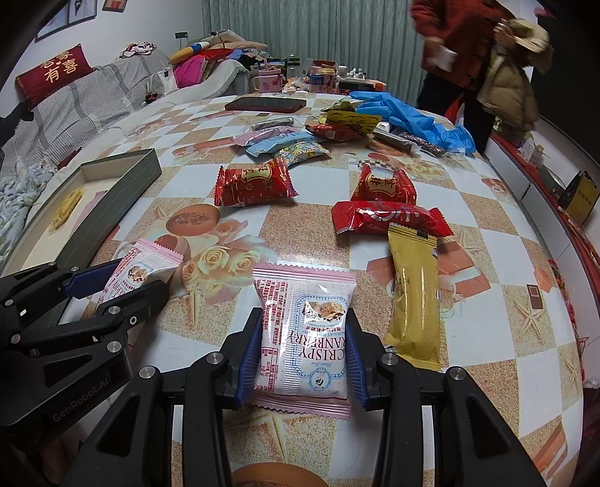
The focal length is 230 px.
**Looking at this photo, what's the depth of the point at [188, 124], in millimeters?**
352 mm

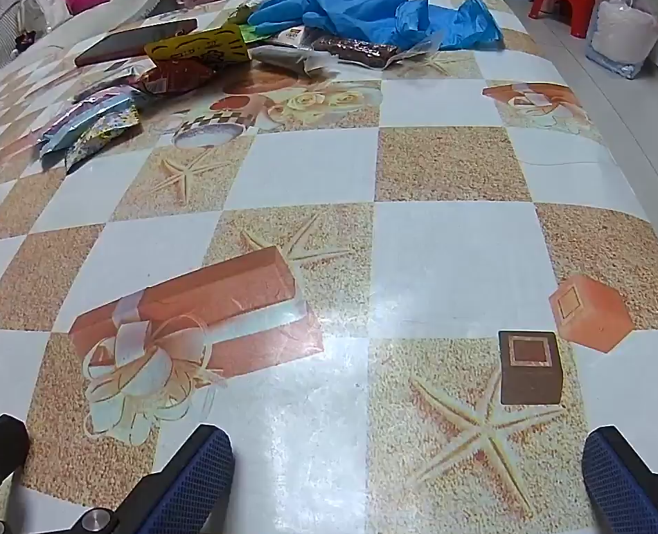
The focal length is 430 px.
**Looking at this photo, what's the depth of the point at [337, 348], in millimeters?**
130 mm

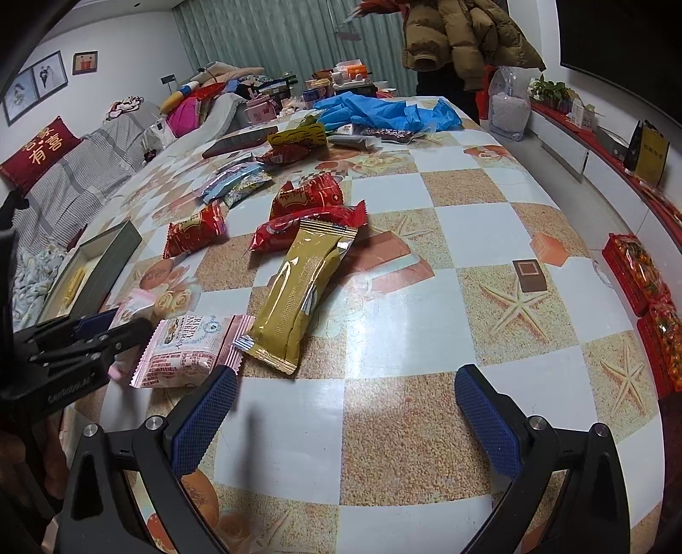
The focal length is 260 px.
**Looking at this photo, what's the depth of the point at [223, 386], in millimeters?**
97 mm

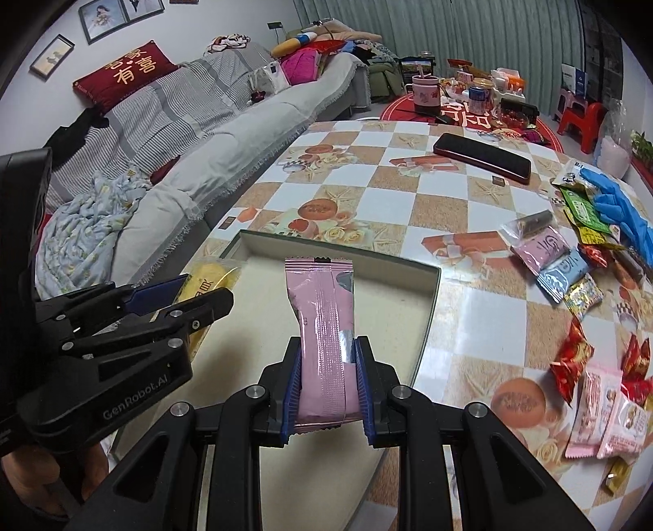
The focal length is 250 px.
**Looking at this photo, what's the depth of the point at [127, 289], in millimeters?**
127 mm

